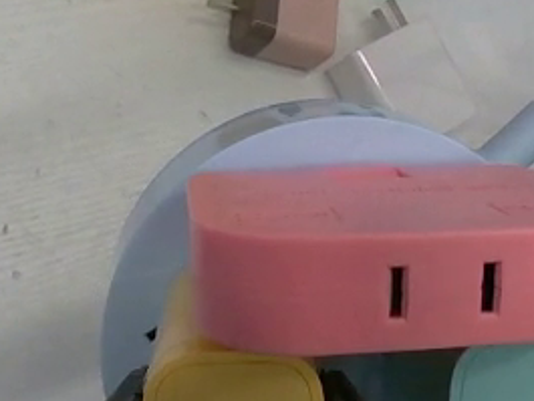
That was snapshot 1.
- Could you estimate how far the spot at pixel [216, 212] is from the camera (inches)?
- approx. 4.5 inches
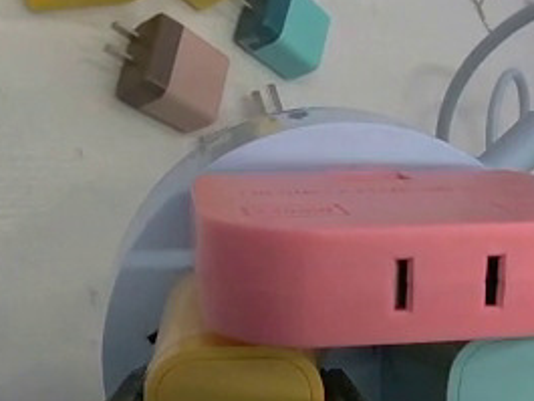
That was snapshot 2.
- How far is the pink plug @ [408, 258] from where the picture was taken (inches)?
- approx. 4.0 inches
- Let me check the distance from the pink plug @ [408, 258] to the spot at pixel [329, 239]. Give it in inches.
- approx. 0.4 inches
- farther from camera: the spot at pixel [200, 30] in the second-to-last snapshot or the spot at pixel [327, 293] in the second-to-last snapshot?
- the spot at pixel [200, 30] in the second-to-last snapshot
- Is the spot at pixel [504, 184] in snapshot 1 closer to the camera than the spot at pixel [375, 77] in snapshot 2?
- yes
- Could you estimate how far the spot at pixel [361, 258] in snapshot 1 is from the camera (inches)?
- approx. 3.9 inches
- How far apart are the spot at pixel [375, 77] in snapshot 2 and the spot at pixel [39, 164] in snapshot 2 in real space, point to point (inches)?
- approx. 9.6 inches
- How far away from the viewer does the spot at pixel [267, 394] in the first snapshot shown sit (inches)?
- approx. 4.6 inches
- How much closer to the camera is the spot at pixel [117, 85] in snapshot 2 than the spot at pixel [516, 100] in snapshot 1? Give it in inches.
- 2.3 inches
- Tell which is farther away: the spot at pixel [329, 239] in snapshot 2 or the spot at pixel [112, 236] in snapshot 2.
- the spot at pixel [112, 236] in snapshot 2
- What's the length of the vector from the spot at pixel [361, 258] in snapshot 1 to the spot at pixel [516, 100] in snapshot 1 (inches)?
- approx. 14.6 inches
